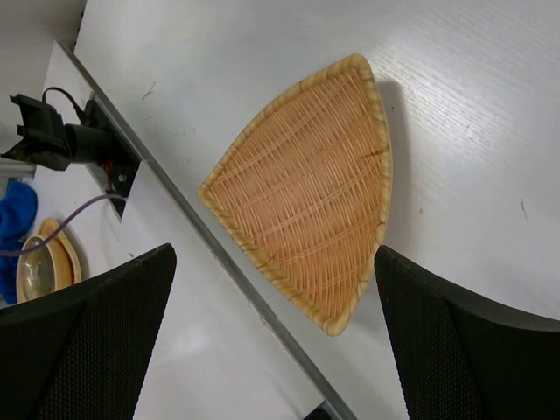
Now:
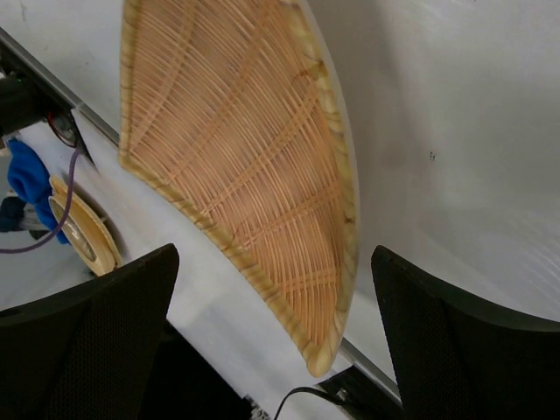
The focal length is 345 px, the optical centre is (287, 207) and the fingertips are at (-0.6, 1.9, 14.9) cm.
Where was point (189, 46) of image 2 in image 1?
[293, 135]
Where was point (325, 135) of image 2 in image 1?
[372, 186]
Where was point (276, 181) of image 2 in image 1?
[318, 222]
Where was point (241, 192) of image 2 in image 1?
[285, 230]
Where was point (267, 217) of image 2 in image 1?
[302, 247]
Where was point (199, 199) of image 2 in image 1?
[248, 231]
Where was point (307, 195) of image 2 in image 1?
[342, 228]
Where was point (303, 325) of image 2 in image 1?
[323, 310]
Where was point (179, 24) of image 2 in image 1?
[295, 123]
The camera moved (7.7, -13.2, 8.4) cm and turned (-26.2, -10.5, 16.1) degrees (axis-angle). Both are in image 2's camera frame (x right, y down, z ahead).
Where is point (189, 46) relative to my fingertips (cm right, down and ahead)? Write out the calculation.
Same point in image 1: (293, 135)
Lens distortion: small
With the camera's turn undone = (293, 135) rotated by (26.2, 10.5, -16.1) degrees = (315, -72)
Shift in x = 315 - 189 = 126 px
Pixels from centre = 315 - 287 = 28 px
Depth = (focal length × move right - pixels from centre × move ahead) / shift = (345 × 7.7 - 28 × 8.4) / 126 = (2656.5 - 235.2) / 126 = 2421.3 / 126 = 19.2 cm
Right of the camera = (x - centre x) × depth / focal length = (189 - 287) × 19.2 / 345 = -5.5 cm
Down from the camera = (y - centre y) × depth / focal length = (46 - 207) × 19.2 / 345 = -9.0 cm
Offset = (right, down, depth) - fingertips = (-5.5, -9.0, 19.2) - (-0.6, 1.9, 14.9) = (-4.9, -10.9, 4.3) cm
Between the fingers? no
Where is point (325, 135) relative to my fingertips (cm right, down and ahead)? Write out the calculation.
Same point in image 1: (372, 186)
Lens distortion: small
With the camera's turn undone = (372, 186) rotated by (26.2, 10.5, -16.1) degrees = (427, -37)
Shift in y = -37 - 135 = -172 px
Pixels from centre = -37 - 207 = -244 px
Depth = (focal length × move down - pixels from centre × move ahead) / shift = (345 × (-13.2) - (-244) × 8.4) / (-172) = (-4554 - (-2049.6)) / (-172) = -2504.4 / (-172) = 14.6 cm
Right of the camera = (x - centre x) × depth / focal length = (325 - 287) × 14.6 / 345 = 1.6 cm
Down from the camera = (y - centre y) × depth / focal length = (135 - 207) × 14.6 / 345 = -3.0 cm
Offset = (right, down, depth) - fingertips = (1.6, -3.0, 14.6) - (-0.6, 1.9, 14.9) = (2.2, -4.9, -0.3) cm
Between the fingers? no
